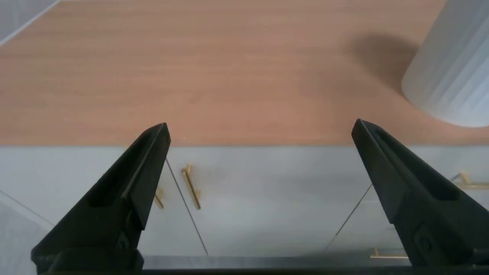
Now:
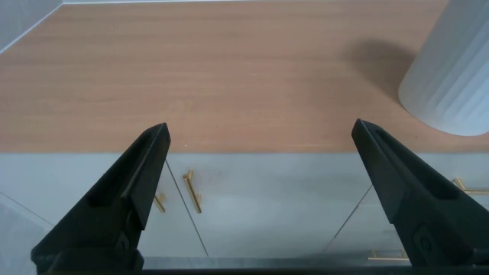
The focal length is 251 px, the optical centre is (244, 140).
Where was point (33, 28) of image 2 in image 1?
[30, 23]
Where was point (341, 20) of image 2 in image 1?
[342, 14]
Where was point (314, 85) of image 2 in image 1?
[315, 78]
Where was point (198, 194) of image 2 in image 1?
[197, 190]
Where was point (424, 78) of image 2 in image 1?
[428, 69]
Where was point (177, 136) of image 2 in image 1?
[176, 129]
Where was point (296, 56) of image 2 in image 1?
[297, 49]
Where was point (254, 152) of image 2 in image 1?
[255, 145]
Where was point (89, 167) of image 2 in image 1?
[86, 161]
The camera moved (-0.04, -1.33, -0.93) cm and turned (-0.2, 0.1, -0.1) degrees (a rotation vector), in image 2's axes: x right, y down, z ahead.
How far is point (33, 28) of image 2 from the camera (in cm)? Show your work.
Same point in image 1: (30, 23)
Lens distortion: small
With the camera's turn undone = (30, 23) rotated by (0.2, -0.1, 0.1) degrees = (29, 21)
Shift in y = 21 - 28 = -7 px, too small to triangulate
Depth: about 65.8 cm
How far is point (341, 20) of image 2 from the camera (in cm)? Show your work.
Same point in image 1: (342, 14)
Lens distortion: small
With the camera's turn undone = (342, 14) rotated by (0.2, -0.1, 0.1) degrees = (342, 13)
Shift in y = 13 - 20 = -7 px, too small to triangulate
Depth: about 69.3 cm
